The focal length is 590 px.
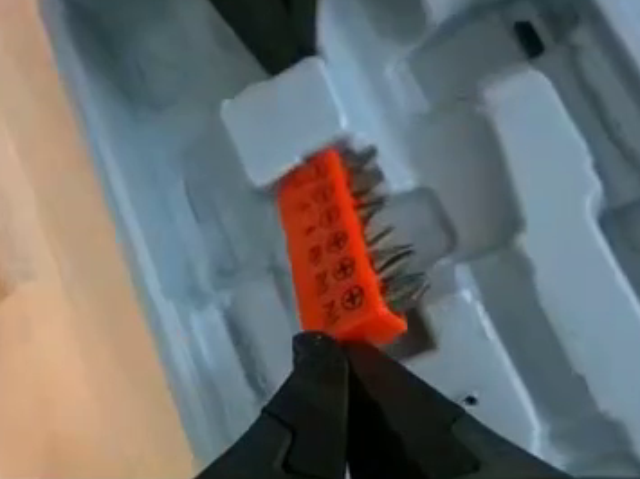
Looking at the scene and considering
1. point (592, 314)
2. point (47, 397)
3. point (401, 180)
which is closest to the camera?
point (592, 314)

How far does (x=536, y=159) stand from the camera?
5.32 inches

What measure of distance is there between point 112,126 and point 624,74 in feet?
0.447

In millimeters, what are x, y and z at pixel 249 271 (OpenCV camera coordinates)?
(-20, 9, 161)

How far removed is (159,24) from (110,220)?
0.061 m

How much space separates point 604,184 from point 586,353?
0.126ft

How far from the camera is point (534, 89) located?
137 mm

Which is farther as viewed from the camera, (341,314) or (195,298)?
(195,298)

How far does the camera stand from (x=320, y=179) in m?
0.143

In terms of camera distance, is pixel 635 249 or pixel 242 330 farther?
pixel 242 330

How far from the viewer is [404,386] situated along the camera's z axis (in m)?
0.082

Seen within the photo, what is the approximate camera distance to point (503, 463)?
0.200 feet

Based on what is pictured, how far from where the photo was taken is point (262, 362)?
15.4 cm

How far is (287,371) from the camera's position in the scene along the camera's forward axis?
0.494ft

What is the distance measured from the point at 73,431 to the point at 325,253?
3.83 inches

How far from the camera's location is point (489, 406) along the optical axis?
0.411 feet

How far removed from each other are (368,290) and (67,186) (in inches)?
4.22

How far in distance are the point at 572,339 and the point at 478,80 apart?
67mm

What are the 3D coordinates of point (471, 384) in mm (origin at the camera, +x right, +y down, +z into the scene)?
(32, 31, 126)

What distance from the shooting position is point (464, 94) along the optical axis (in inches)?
5.92

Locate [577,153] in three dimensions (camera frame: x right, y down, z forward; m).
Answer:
(0.057, -0.019, 0.132)

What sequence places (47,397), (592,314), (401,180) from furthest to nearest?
(47,397), (401,180), (592,314)

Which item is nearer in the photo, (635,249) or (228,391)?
(635,249)
